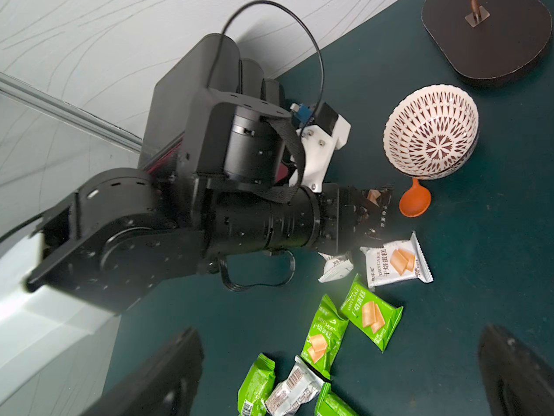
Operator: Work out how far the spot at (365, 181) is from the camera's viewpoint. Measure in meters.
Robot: 0.421 m
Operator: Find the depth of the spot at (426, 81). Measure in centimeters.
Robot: 39.7 cm
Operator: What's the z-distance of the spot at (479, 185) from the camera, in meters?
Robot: 0.310 m
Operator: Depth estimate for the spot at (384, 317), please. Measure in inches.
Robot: 13.1 in
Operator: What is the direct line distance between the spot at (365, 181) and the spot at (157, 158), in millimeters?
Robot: 320 mm
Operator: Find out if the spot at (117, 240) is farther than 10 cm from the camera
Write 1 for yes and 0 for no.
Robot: 1
